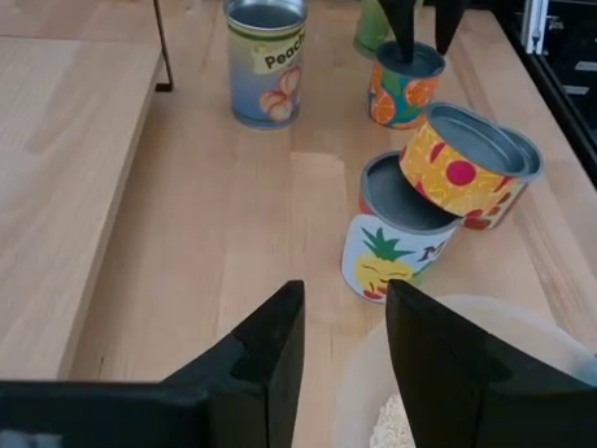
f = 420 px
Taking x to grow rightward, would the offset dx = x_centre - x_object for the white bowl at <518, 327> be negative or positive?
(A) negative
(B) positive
(A)
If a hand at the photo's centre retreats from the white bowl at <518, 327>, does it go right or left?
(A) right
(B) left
(B)
